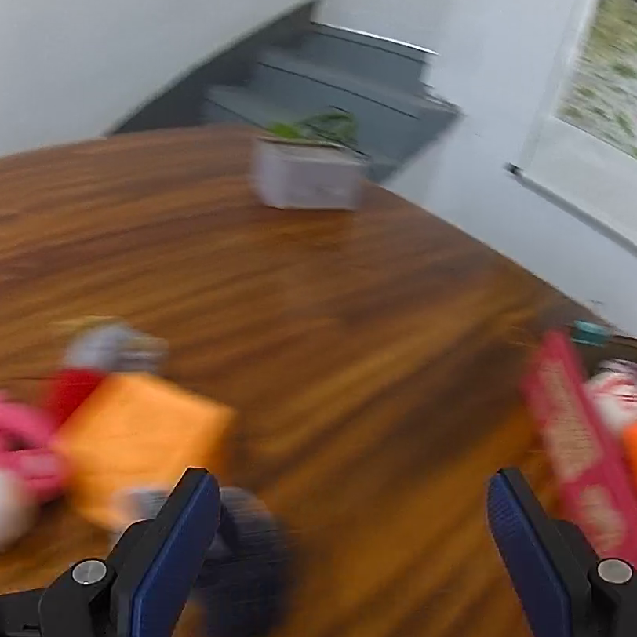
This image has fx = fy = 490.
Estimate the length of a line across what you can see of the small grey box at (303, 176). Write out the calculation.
Physical span: about 13.0 cm
Edges: (251, 169), (361, 184)
Span in pixels = sqrt((361 - 251)^2 + (184 - 169)^2) = 111 px
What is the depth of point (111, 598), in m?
0.066
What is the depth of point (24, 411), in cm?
20.3
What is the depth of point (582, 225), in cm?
125.9
